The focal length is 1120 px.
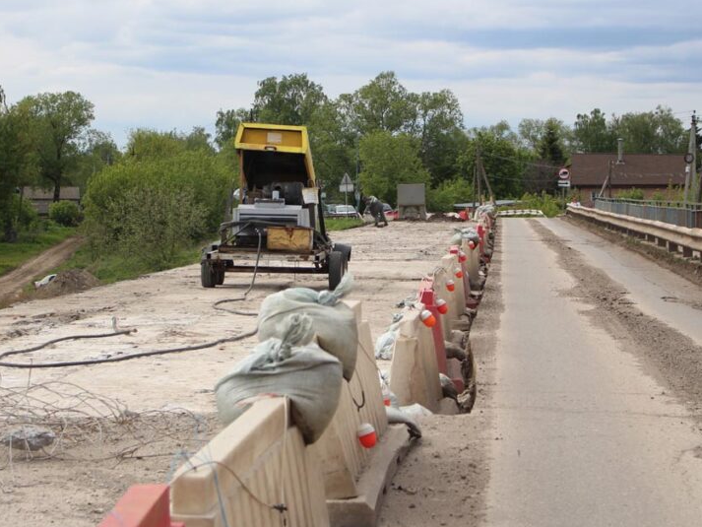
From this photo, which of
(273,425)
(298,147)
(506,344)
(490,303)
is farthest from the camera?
(298,147)

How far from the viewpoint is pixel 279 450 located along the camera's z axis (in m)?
4.42

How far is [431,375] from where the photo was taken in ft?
31.6

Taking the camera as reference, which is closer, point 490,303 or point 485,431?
point 485,431

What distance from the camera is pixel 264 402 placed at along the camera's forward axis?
456cm

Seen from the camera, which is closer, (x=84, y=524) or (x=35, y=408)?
(x=84, y=524)

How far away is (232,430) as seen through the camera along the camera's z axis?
3.98 m

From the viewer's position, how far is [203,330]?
13888mm

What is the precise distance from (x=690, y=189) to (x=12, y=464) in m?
44.7

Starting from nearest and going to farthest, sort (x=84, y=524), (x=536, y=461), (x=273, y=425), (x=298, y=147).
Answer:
(x=273, y=425) < (x=84, y=524) < (x=536, y=461) < (x=298, y=147)

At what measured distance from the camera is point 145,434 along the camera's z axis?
7.48m

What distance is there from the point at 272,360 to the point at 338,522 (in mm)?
1057

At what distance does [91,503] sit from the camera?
228 inches

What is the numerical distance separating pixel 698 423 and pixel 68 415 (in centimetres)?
456

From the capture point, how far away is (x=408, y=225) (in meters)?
62.7

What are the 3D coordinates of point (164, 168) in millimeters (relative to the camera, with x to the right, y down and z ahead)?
(-11447, -5819, 68397)

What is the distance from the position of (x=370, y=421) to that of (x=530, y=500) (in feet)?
4.01

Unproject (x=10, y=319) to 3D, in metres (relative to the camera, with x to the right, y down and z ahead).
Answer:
(-4.84, 0.80, 15.68)

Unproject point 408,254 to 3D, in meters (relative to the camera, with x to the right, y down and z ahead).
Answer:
(1.62, -0.25, 32.01)

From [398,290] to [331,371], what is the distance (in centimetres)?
1496

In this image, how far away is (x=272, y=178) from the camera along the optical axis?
22.0 m

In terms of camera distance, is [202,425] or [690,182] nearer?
[202,425]

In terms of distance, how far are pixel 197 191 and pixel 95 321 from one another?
172ft
